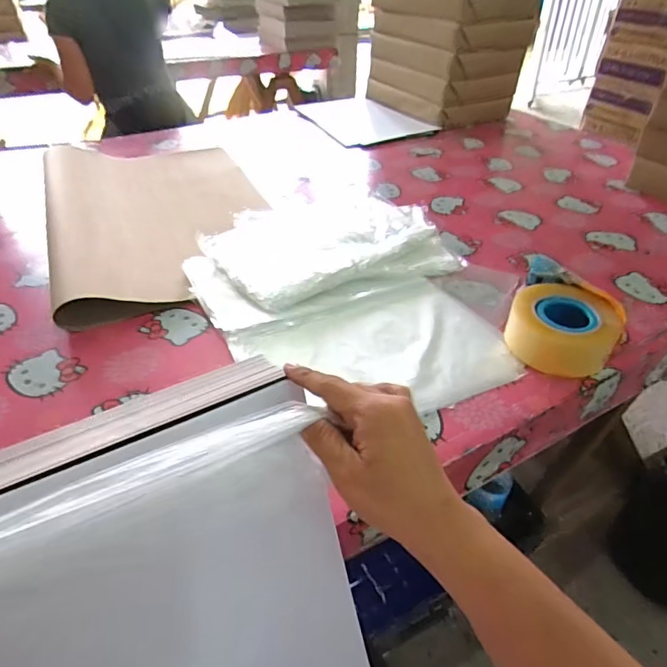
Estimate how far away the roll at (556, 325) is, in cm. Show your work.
Edge pixels: (503, 332), (625, 332)
Physical size ≈ 15.2 cm
Size in the image = 625 - 503 = 122 px
Focal length ≈ 490 px
Distance from the camera = focal length × physical size / size in the image = 490 × 15.2 / 122 = 61.0 cm
